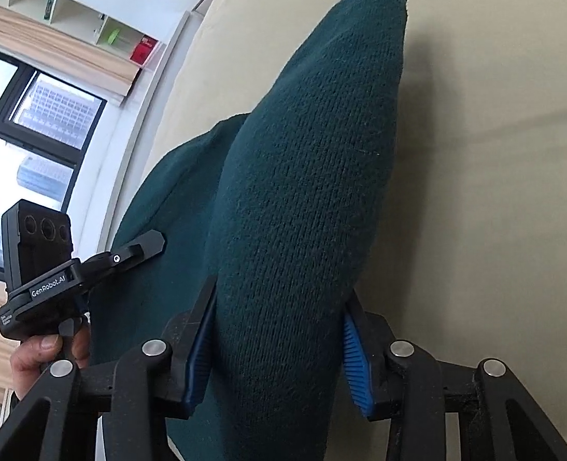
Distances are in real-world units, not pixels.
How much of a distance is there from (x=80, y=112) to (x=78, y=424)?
289.4cm

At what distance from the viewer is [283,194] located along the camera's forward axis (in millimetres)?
121

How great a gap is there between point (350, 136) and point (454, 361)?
0.114 m

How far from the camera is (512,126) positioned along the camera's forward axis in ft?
0.430

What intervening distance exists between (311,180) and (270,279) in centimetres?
4.0

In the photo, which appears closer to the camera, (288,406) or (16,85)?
(288,406)

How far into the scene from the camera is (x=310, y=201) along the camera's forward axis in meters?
0.119

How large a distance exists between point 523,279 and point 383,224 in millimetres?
89

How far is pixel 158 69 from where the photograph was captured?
1.516 metres

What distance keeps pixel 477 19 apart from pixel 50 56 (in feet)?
9.186

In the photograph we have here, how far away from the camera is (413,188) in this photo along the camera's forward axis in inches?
6.78

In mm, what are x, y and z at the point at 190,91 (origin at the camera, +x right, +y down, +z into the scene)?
(-181, -271, 565)

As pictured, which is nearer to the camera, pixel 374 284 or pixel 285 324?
pixel 285 324

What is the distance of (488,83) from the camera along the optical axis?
0.476ft

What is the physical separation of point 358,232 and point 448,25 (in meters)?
0.180

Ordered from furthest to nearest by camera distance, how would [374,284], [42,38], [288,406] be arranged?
1. [42,38]
2. [374,284]
3. [288,406]

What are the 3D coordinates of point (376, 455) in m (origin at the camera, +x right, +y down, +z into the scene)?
(0.050, 0.122, 0.136)

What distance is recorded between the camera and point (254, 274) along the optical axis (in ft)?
0.395

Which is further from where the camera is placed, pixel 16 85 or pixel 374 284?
pixel 16 85

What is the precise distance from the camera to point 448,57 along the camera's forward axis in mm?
169

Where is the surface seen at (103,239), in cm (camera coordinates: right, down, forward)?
(-83.1, 5.5, 131.5)

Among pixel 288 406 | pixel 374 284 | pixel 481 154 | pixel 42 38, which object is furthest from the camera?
pixel 42 38

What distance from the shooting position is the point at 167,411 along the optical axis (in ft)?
0.224
